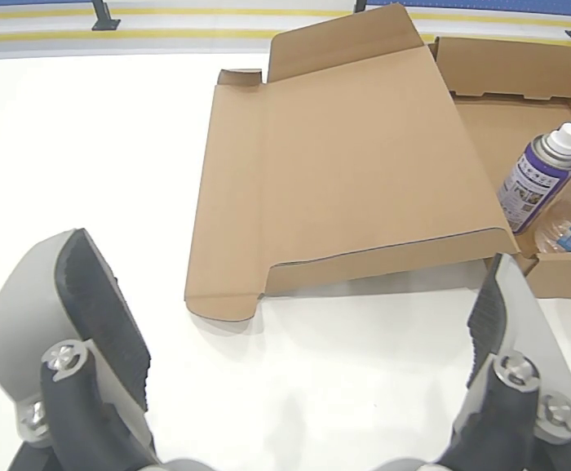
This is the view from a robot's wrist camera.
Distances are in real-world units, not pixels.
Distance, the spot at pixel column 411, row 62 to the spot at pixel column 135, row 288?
about 0.39 meters

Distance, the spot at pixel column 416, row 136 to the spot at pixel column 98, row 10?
about 2.42 meters

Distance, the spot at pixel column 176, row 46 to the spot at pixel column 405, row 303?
about 2.20 meters

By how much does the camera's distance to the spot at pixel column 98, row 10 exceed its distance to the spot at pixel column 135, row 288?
about 1.80 meters

